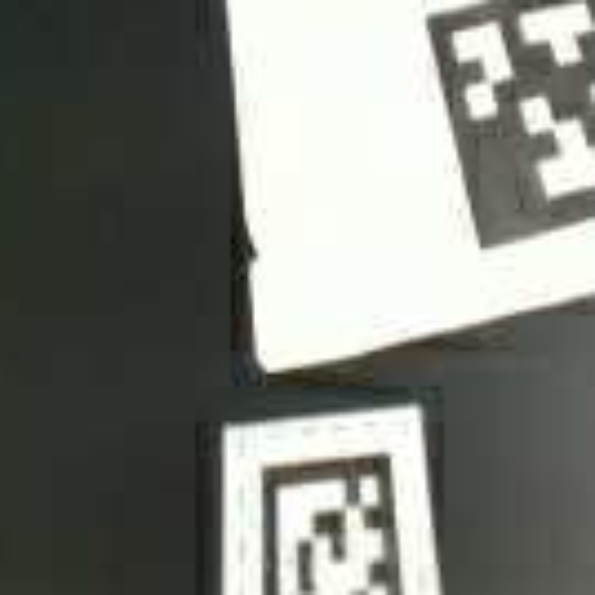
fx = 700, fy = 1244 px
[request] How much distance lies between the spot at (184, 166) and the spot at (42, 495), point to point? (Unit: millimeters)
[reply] Estimated: 56 mm.
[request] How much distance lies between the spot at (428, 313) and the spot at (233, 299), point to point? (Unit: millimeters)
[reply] Estimated: 43 mm.
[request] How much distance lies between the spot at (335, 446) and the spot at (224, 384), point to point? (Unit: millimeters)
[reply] Estimated: 47 mm.
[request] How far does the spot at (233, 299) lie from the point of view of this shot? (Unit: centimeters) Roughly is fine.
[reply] I'd say 15 cm.
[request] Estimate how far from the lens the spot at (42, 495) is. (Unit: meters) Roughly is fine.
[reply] The spot at (42, 495) sits about 0.14 m away.
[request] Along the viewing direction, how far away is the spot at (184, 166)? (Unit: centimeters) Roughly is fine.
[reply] 17 cm.
